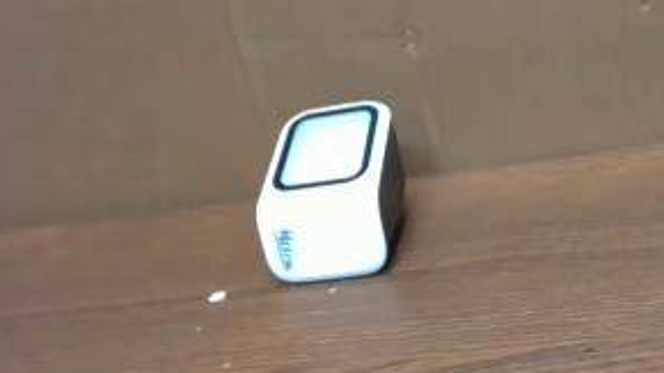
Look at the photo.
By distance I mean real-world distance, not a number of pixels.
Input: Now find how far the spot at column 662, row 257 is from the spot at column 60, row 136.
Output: 57.8 centimetres
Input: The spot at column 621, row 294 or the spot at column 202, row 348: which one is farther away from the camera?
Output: the spot at column 202, row 348
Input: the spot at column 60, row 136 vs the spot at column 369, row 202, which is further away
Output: the spot at column 60, row 136
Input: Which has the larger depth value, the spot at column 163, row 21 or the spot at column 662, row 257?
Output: the spot at column 163, row 21
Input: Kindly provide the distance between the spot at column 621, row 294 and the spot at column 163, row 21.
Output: 46.3 centimetres
